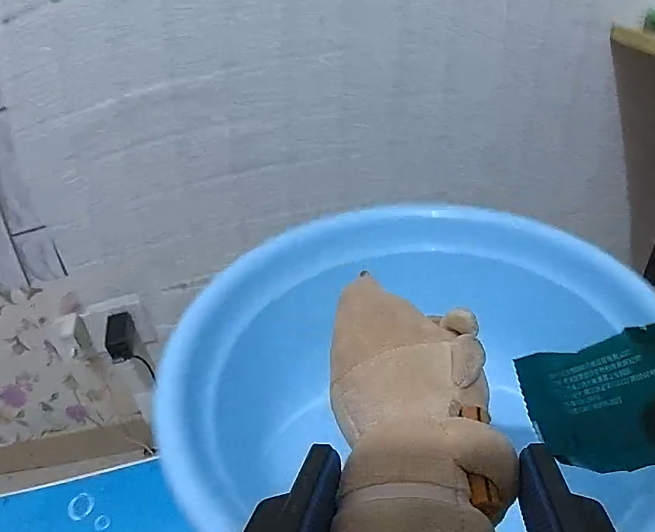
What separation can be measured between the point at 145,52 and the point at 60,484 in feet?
1.629

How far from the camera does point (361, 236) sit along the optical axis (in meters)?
0.302

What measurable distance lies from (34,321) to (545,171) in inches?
35.87

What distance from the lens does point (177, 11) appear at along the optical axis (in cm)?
51.8

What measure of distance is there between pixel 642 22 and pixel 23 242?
1040 millimetres

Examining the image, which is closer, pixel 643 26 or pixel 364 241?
pixel 364 241

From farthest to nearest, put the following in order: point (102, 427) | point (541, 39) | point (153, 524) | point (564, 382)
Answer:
1. point (102, 427)
2. point (541, 39)
3. point (153, 524)
4. point (564, 382)

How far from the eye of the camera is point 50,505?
252 millimetres

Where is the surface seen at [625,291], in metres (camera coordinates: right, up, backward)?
(0.162, -0.010, -0.224)

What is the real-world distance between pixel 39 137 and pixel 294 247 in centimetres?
50.7

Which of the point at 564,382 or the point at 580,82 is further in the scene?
the point at 580,82

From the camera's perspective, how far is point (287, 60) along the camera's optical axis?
58.4 centimetres

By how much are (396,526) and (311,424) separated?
19.8 cm

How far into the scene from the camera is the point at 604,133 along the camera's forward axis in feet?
2.330

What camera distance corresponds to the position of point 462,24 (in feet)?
1.916

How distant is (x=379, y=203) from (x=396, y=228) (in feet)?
1.423

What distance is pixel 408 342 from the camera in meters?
0.136

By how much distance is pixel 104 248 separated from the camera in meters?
0.677

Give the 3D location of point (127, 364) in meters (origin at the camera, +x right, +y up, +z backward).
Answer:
(-0.372, -0.165, -0.808)

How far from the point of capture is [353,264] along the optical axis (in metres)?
0.301

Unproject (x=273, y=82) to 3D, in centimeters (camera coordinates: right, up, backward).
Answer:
(-7.8, 24.2, -59.8)

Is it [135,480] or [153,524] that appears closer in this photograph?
[153,524]

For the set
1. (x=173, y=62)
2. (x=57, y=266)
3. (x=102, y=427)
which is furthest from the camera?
(x=102, y=427)
